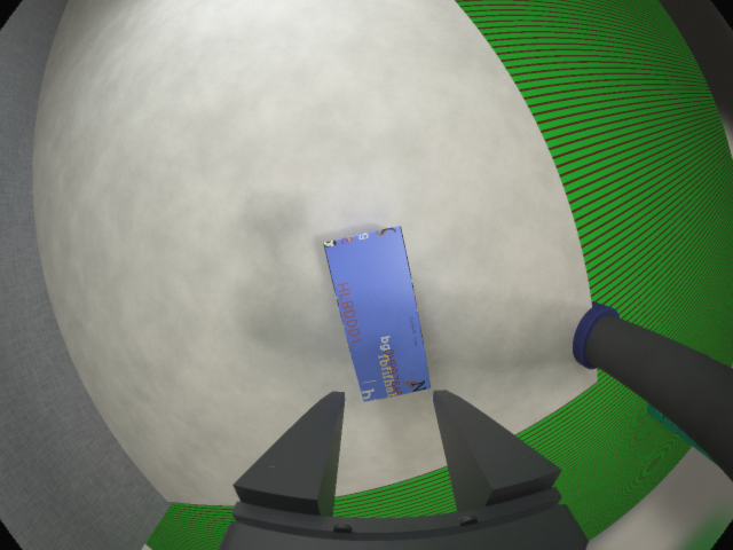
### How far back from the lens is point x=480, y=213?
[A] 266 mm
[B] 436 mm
A

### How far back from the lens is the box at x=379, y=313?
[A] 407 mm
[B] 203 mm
B

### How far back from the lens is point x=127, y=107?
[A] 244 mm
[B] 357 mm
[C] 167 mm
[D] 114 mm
A

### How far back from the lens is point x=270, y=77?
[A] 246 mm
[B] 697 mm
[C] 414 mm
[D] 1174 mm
A

